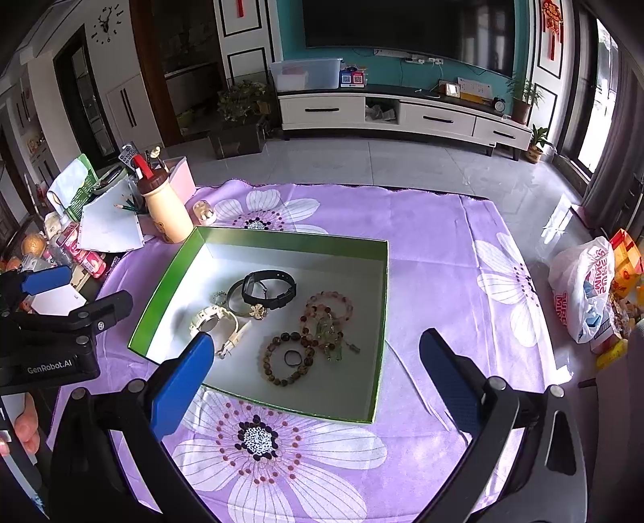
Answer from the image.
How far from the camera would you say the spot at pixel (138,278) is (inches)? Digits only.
14.7

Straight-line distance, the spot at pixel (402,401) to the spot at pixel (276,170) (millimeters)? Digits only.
1470

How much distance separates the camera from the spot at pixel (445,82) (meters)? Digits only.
1.364

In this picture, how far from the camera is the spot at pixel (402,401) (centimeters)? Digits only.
23.2

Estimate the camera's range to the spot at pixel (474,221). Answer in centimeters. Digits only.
41.0

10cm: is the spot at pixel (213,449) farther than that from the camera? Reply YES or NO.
YES

